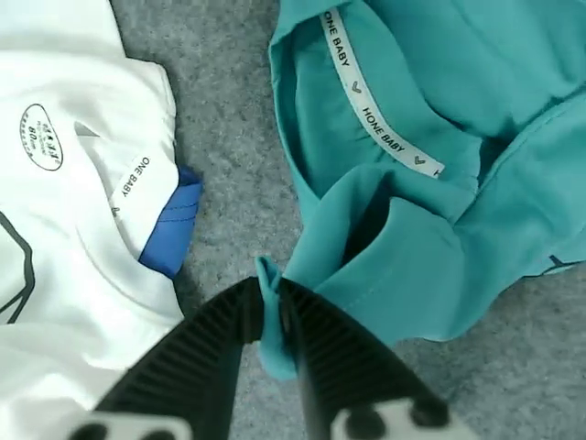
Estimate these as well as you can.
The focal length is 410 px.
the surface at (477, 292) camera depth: 17.3 centimeters.
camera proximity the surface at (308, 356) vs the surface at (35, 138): The surface at (308, 356).
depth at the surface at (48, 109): 17.7 centimeters.
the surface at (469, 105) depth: 17.3 centimeters.
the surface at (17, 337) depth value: 19.0 centimeters.
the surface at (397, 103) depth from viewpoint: 17.5 centimeters.
